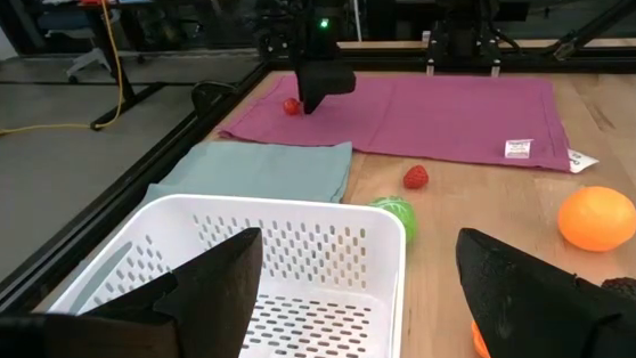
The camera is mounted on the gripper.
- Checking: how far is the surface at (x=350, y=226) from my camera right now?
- Approx. 0.262 m.
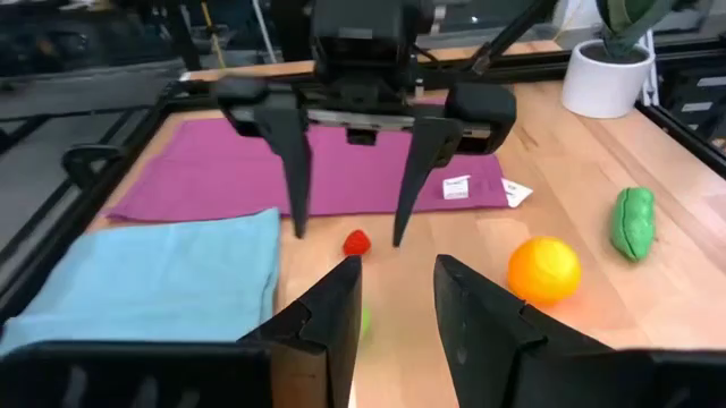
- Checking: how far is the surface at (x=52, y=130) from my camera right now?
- Approx. 2.394 m.
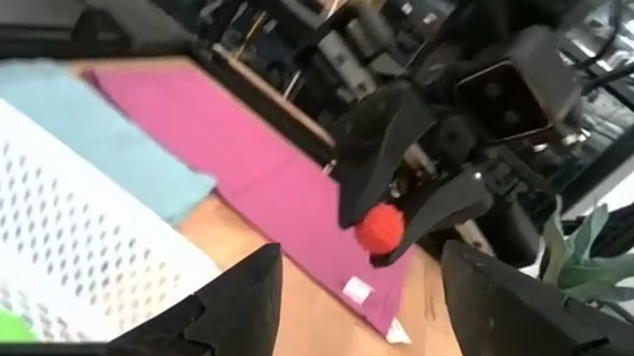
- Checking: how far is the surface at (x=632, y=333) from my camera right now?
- Approx. 0.060 m.
